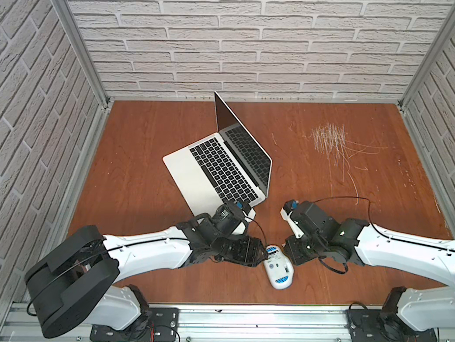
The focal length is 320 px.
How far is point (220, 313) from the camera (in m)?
0.79
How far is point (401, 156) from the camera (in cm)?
107.9
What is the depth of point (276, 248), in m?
0.85
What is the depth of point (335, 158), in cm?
106.9
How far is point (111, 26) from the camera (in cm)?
102.7
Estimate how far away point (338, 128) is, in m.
1.16
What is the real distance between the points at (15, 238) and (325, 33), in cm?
106.1
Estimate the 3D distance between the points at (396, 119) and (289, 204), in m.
0.65
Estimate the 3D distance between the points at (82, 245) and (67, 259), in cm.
2.7
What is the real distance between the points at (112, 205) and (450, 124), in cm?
108.7
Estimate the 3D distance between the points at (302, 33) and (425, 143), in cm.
60.6
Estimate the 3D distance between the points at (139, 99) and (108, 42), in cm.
25.6
